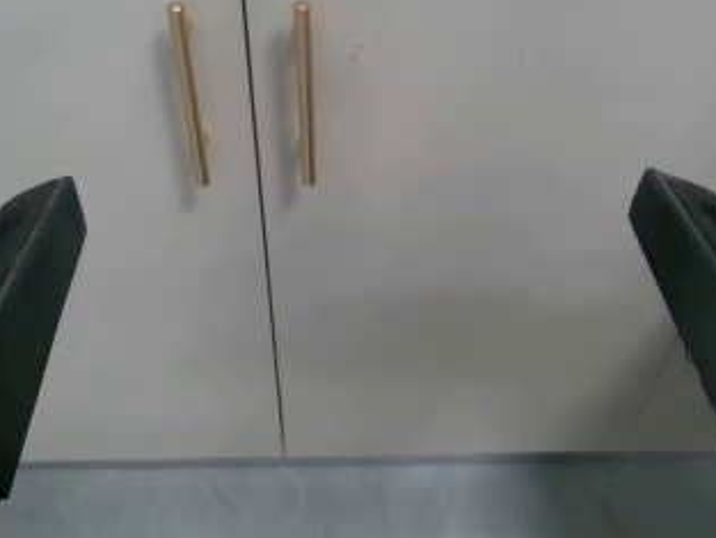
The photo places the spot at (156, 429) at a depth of 845 mm.
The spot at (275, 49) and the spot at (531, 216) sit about 264 mm from each other.
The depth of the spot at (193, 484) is 986 mm.
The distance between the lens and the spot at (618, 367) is 804 mm.
